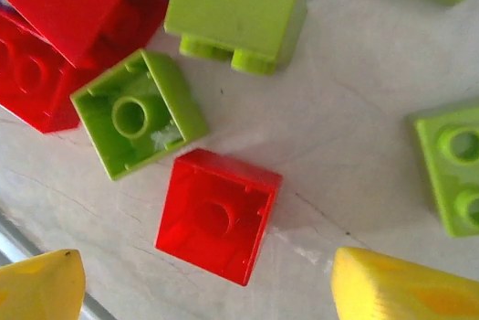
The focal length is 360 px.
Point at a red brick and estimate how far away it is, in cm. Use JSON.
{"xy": [217, 216], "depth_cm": 11.3}
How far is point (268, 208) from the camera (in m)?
0.101
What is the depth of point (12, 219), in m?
0.167
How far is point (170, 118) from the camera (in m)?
0.121
